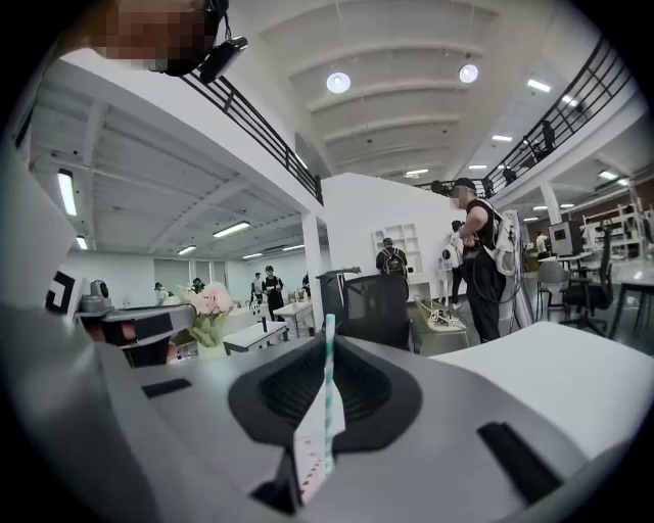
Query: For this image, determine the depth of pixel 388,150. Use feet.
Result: Roughly 20.6 feet.
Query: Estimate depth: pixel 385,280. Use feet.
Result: Roughly 3.8 feet.
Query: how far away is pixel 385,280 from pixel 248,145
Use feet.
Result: Roughly 7.2 feet.
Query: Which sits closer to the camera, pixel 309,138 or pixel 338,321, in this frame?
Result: Pixel 338,321.
